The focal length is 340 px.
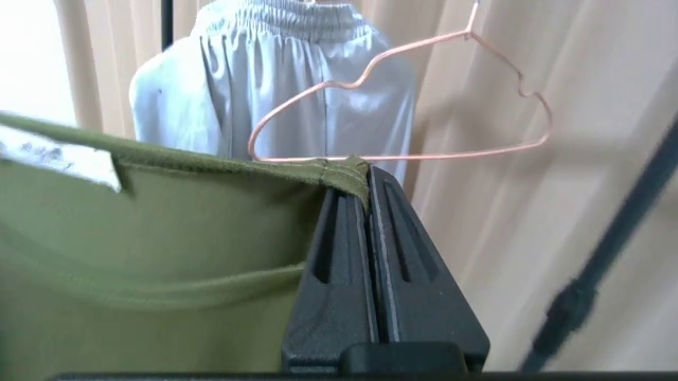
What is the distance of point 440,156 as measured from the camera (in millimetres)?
603

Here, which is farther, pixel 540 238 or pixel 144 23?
pixel 144 23

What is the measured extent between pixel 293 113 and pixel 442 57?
253mm

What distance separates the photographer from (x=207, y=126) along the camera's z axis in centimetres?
40.5

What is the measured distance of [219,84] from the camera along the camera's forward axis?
1.342ft

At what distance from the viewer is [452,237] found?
0.639 metres

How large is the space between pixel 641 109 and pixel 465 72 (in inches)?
9.07

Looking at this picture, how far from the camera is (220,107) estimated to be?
420 mm

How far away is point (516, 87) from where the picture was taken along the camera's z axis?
50.9 cm

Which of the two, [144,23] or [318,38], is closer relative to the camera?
[318,38]

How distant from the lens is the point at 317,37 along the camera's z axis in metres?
0.506

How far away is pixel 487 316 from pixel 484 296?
0.043m

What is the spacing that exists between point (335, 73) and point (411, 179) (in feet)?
0.803

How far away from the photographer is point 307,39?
1.626ft

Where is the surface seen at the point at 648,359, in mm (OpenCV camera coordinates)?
(486, 261, 537)

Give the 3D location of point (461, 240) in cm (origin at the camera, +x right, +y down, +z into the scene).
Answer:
(22.5, 8.8, 63.3)

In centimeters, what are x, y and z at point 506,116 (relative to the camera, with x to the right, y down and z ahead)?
(25.9, -11.7, 52.8)

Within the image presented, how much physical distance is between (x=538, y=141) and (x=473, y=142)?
9.5 centimetres

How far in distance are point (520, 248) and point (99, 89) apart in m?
1.198

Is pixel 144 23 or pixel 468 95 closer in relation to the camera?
pixel 468 95

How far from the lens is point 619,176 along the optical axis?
1.569 feet
